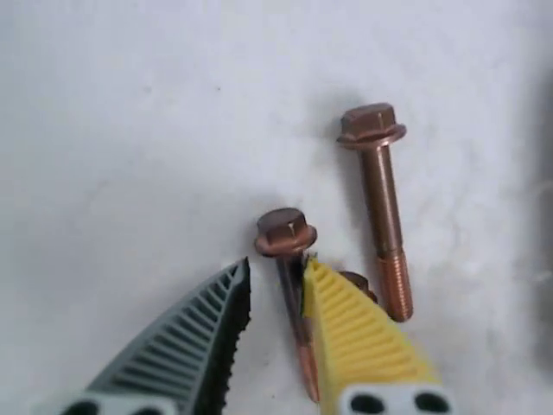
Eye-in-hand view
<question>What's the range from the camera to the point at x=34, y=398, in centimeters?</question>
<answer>14.8</answer>
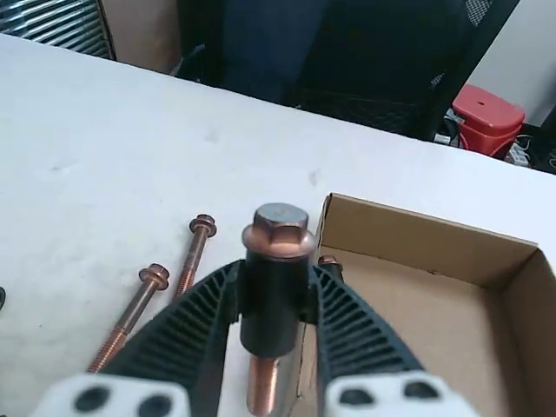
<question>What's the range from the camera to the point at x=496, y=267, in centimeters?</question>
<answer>32.4</answer>
